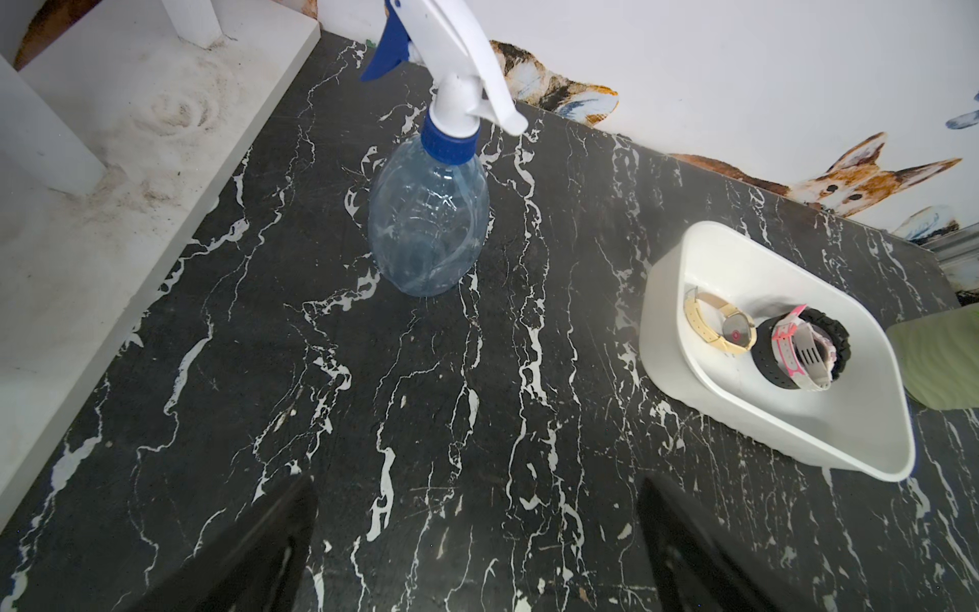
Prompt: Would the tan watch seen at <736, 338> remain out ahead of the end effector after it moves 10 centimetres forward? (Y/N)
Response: Y

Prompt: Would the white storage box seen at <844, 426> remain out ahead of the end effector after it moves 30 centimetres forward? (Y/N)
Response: N

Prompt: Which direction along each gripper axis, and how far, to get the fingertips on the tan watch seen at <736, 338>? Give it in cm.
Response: Right by 25.8 centimetres, down by 10.1 centimetres, forward by 22.5 centimetres

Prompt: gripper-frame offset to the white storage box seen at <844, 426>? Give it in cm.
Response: Right by 35.6 centimetres, down by 16.6 centimetres, forward by 18.1 centimetres

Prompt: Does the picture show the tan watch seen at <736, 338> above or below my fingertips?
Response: Above

